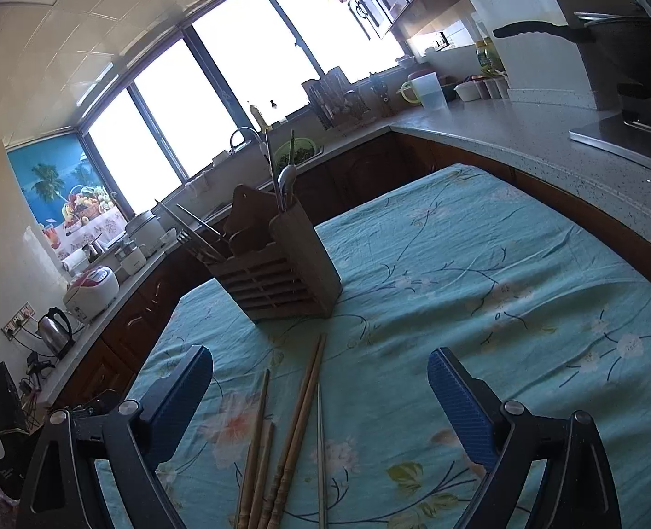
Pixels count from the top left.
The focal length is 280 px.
### Is the surface at (106, 384) less than 1400 millimetres from the camera? Return a boolean.
True

### Can you tell how much farther the camera is from the surface at (305, 374) than from the surface at (513, 299) (mm)?
66

### Do you think the surface at (299, 120) or the surface at (228, 151) is closer to the camera?
surface at (299, 120)

### distance camera the surface at (490, 61)
[mm]
751

